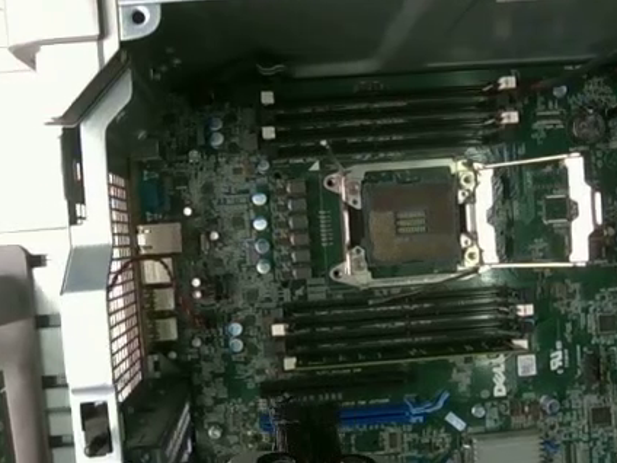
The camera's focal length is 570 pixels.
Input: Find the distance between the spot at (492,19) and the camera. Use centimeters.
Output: 28.6 cm.
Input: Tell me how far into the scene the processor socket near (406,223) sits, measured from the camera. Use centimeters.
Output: 35.7 cm.
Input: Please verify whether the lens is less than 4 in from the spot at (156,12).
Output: No.
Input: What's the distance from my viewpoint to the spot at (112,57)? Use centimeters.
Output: 20.2 cm.
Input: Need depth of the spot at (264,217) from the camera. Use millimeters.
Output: 349 mm.
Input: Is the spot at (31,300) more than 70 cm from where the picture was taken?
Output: No.
